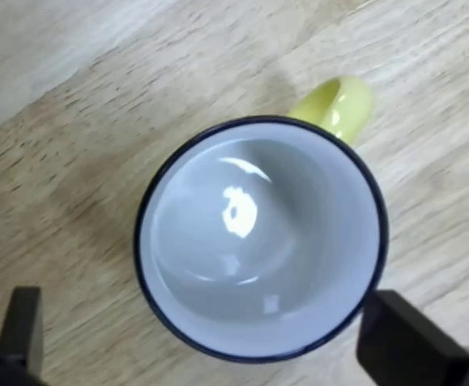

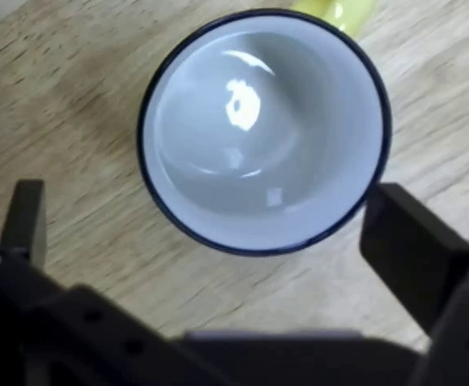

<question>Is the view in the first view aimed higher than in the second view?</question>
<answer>yes</answer>
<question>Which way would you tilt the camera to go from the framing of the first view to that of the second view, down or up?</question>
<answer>down</answer>
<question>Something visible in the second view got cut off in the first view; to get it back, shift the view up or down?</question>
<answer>down</answer>
